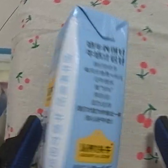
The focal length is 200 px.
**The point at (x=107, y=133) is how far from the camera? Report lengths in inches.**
Roughly 3.9 inches.

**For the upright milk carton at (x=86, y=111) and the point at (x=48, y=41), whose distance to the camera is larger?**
The point at (x=48, y=41).

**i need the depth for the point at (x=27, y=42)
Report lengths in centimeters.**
Roughly 16.0 centimeters.

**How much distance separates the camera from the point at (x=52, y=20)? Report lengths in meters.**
Roughly 0.165 meters.

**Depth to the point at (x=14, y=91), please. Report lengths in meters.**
Roughly 0.150 meters.

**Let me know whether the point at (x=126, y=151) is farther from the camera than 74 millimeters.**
Yes.

